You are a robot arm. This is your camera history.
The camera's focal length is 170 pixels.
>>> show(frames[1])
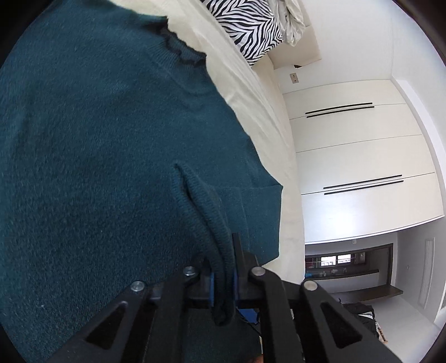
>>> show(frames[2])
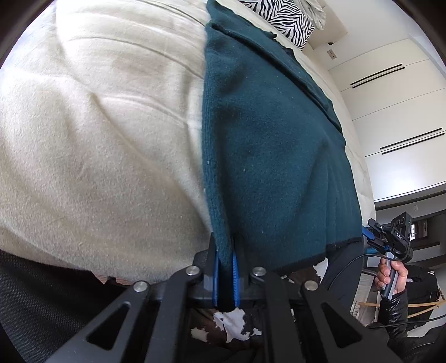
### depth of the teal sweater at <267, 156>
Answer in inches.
Depth: 5.5 inches.

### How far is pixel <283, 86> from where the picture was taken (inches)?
That's 8.1 inches.

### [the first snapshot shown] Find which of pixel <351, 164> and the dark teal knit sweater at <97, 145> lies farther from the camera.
It's pixel <351, 164>.

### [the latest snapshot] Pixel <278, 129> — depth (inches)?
It's 6.3 inches away.

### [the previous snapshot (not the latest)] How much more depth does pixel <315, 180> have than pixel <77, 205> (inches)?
About 54.0 inches.

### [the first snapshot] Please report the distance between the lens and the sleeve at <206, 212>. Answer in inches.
The sleeve at <206, 212> sits about 4.1 inches away.

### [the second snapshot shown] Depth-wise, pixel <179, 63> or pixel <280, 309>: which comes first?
That's pixel <280, 309>.

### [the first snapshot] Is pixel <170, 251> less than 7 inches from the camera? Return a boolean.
true

